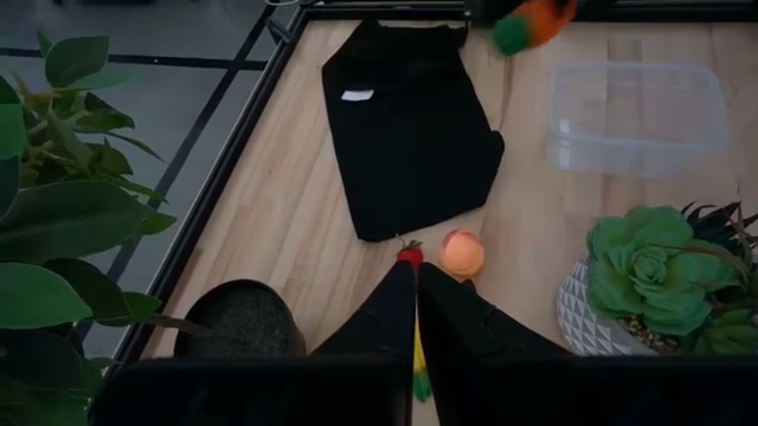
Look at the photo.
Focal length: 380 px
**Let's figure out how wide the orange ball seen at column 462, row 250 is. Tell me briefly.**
4.9cm, roughly.

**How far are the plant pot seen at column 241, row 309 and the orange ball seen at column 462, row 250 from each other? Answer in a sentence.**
It comes to 24.5cm.

